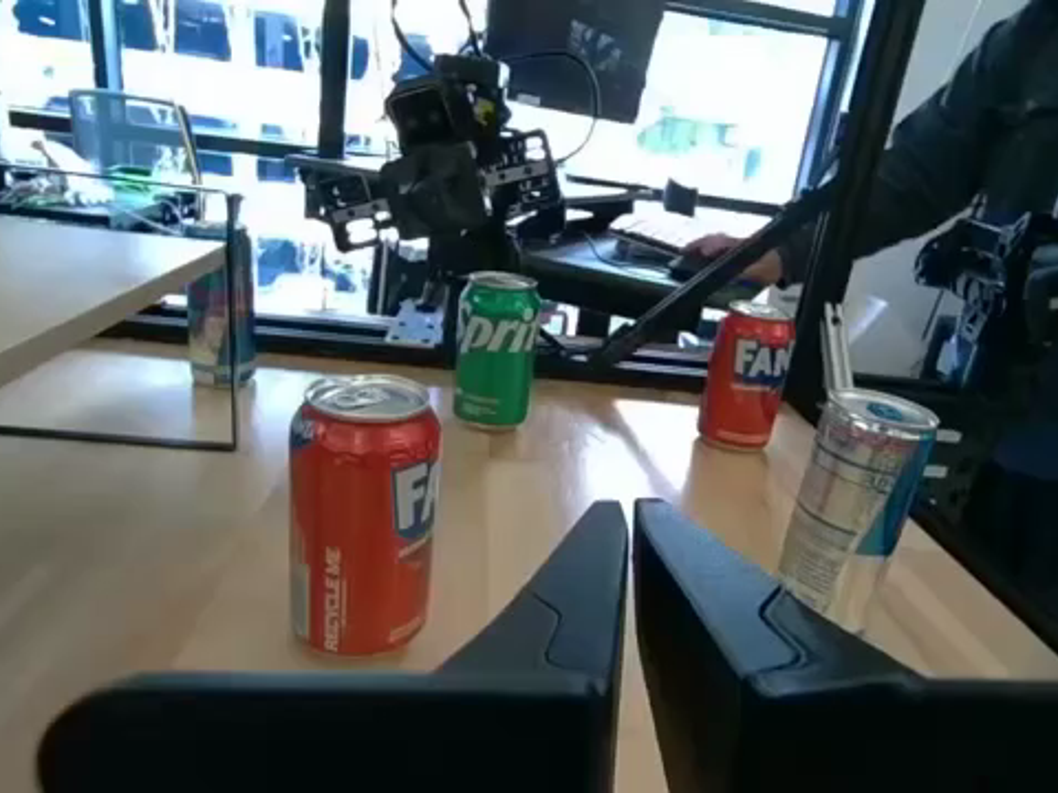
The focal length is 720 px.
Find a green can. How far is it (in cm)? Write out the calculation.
Pixel: (497, 331)
Endpoints: (492, 428), (501, 274)
Apparent size = √((501 − 492)² + (428 − 274)²) = 154 px
Real size ≈ 12.5 cm
Depth = focal length × real size ÷ apparent size = 720 × 12.5 ÷ 154 = 58.4 cm
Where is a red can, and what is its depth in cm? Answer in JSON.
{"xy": [364, 430], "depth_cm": 28.8}
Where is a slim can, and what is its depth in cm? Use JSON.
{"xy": [873, 439], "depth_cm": 33.6}
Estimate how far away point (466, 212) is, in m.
0.527
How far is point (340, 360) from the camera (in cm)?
71.0
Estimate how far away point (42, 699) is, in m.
0.287
